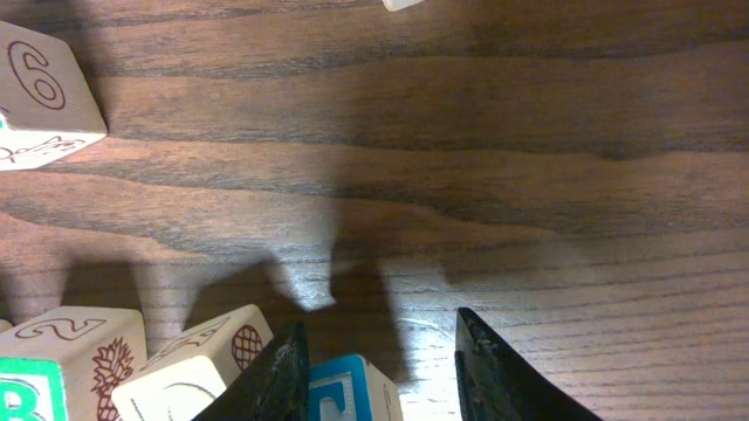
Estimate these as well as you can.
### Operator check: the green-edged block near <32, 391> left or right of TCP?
left

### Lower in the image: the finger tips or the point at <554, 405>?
the point at <554, 405>

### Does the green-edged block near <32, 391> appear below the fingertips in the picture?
yes

